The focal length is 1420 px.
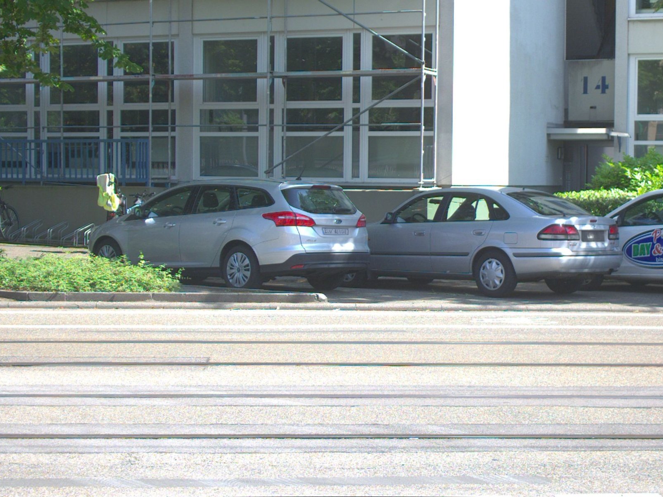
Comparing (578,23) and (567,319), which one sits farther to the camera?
(578,23)

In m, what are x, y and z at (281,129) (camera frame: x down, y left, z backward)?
(-2.22, 0.94, -26.70)

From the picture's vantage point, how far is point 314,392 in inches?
389

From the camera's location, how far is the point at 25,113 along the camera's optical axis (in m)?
32.0

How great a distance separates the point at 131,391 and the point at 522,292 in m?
8.98

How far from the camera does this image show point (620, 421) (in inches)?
351

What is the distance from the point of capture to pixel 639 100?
3179cm

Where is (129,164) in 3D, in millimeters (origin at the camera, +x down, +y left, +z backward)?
(-1715, 4158, -29238)

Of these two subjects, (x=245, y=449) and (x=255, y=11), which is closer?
(x=245, y=449)

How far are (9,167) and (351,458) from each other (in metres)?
24.4

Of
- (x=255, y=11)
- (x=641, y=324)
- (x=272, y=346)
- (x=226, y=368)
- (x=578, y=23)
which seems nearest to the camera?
(x=226, y=368)

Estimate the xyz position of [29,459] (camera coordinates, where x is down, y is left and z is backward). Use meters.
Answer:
(1.13, 1.63, -7.68)

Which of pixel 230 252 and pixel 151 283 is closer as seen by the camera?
pixel 151 283

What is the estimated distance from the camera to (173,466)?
7.59 metres

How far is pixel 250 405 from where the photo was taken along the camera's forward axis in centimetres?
928

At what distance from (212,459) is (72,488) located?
98cm

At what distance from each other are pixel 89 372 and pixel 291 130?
17.3 m

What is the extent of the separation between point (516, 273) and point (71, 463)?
1113 centimetres

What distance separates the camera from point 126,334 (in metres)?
13.6

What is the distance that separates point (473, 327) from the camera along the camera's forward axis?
47.3 feet

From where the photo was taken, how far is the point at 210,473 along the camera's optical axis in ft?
24.3

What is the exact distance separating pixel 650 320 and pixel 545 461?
26.8 ft

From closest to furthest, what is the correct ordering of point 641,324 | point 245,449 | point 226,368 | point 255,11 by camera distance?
point 245,449 → point 226,368 → point 641,324 → point 255,11
